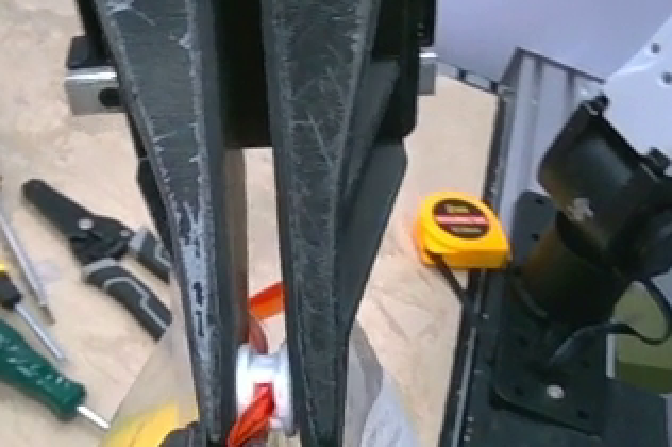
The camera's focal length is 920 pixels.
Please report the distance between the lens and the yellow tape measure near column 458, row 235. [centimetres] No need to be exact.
Looking through the camera, the yellow tape measure near column 458, row 235 is about 60 cm away.

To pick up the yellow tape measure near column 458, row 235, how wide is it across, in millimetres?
The width across the yellow tape measure near column 458, row 235 works out to 60 mm.

